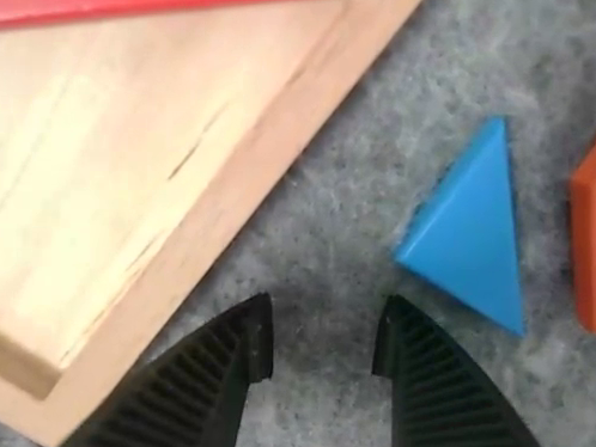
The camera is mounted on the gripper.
Q: how far away is the surface at (89, 34) from the camera in this shot
A: Roughly 10.1 centimeters
Q: I want to know how far the surface at (510, 13) is from the light blue triangle at (470, 230).
A: Roughly 4.3 centimeters
Q: What's the depth to the light blue triangle at (470, 230)?
A: Roughly 10.7 centimeters
